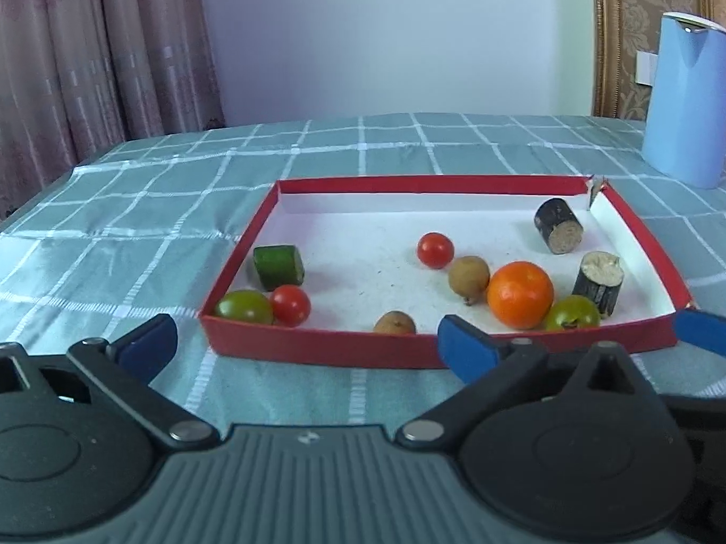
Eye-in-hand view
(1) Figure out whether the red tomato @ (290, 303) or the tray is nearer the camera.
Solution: The red tomato.
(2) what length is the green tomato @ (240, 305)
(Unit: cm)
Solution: 3 cm.
